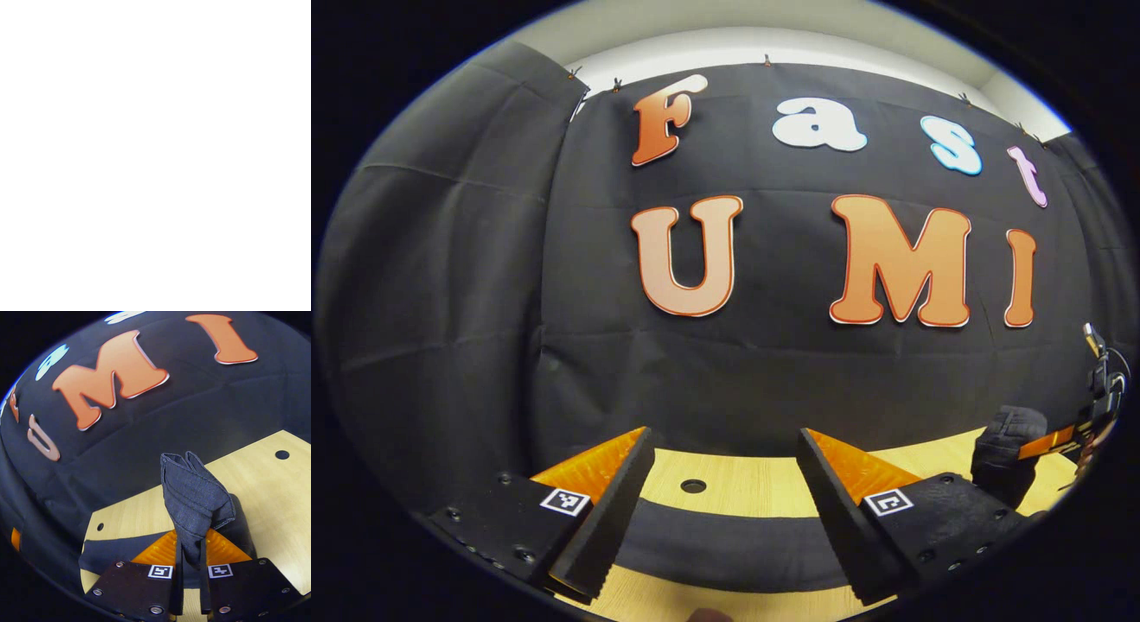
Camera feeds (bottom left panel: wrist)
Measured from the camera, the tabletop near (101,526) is 63.7cm away.
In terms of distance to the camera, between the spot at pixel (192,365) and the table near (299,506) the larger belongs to the spot at pixel (192,365).
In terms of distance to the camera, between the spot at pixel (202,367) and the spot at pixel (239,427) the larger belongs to the spot at pixel (239,427).
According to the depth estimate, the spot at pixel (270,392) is 30.0cm from the camera.
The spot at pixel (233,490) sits 36.6cm from the camera.
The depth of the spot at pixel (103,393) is 35.2cm.
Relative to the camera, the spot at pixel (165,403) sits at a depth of 37.4cm.
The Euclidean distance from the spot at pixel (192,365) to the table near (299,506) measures 52.4cm.
